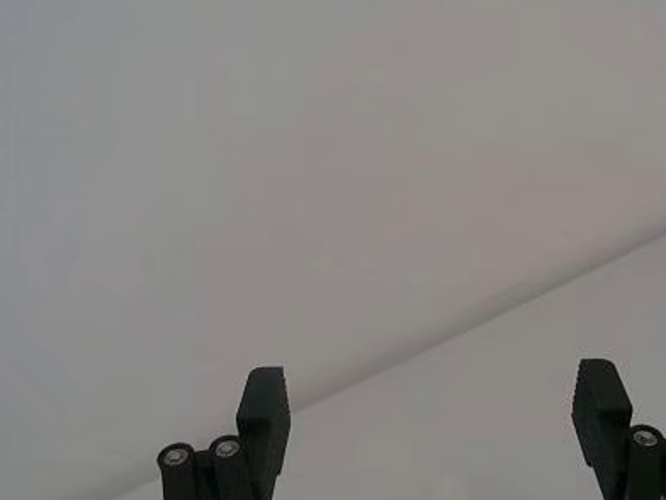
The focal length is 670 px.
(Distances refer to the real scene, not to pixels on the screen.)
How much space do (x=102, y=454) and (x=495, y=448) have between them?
0.708 feet

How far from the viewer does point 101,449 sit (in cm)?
37.6

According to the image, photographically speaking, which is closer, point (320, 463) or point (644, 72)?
point (320, 463)

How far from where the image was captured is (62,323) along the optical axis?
0.345 meters

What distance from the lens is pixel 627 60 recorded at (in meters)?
0.443

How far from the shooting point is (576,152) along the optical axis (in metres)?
0.452

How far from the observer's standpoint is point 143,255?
13.88 inches

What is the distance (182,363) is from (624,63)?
34.3cm

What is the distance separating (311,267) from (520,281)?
0.528 feet

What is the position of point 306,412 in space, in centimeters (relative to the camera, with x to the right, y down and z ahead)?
(-1.5, 9.4, 38.5)

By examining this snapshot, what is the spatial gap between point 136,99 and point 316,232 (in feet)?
0.387

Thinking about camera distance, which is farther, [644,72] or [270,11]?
[644,72]

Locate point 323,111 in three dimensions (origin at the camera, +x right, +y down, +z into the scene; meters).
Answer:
(-0.004, -0.074, 0.369)

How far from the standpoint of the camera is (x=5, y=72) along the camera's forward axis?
305 mm

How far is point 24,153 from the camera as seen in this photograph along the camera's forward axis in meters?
0.315

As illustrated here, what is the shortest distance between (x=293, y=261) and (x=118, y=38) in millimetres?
143

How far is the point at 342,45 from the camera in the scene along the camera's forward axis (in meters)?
0.362

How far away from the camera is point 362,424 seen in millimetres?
370

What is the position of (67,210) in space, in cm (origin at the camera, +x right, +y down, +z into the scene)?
(-12.3, -1.8, 32.9)

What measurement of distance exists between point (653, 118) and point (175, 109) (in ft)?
1.090

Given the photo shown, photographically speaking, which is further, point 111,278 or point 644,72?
point 644,72
